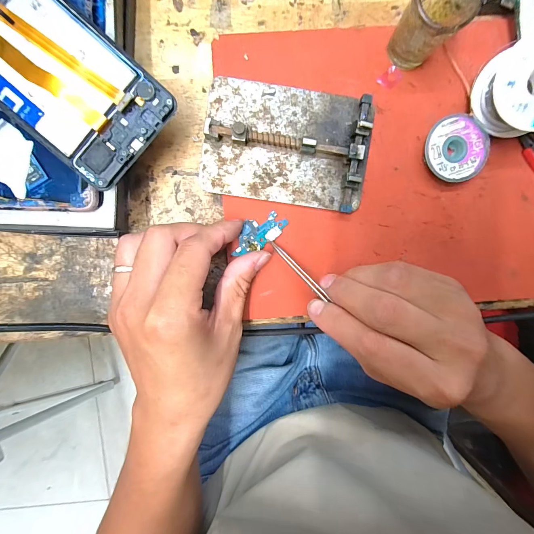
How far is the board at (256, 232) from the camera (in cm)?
21.8
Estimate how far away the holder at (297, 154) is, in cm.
20.5
